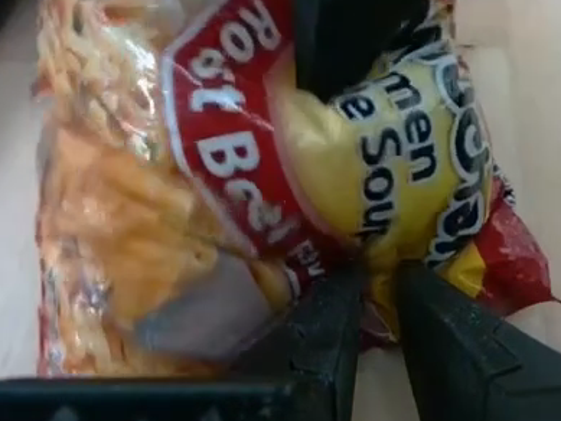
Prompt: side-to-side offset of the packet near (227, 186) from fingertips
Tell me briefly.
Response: From here, 2.8 cm to the left.

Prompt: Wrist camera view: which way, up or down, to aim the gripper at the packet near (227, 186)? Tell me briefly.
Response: Looks like up.

